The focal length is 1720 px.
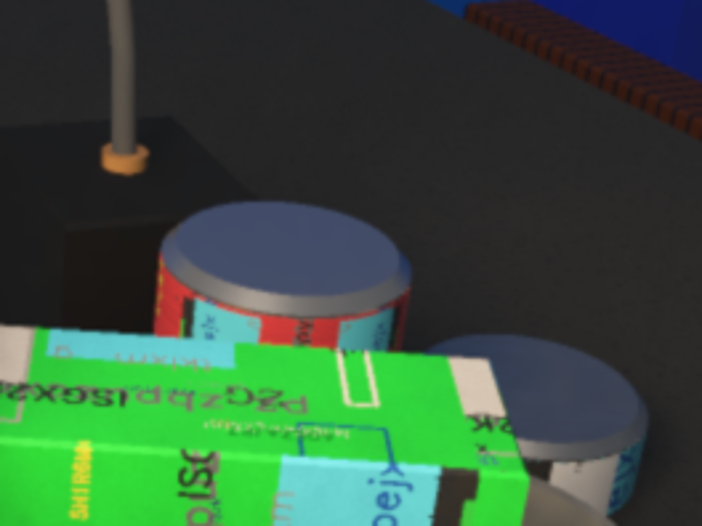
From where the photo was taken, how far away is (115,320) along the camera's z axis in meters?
0.552

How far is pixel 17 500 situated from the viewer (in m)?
0.260

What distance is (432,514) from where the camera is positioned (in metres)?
0.268

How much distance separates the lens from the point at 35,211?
0.556m

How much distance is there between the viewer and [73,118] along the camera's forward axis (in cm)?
89.0

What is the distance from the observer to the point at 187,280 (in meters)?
0.485

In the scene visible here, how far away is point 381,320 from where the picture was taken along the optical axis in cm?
49.0

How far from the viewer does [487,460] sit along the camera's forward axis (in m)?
0.268

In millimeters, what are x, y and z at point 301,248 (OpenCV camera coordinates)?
(-14, -4, 506)

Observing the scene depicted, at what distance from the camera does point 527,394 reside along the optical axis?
1.970ft
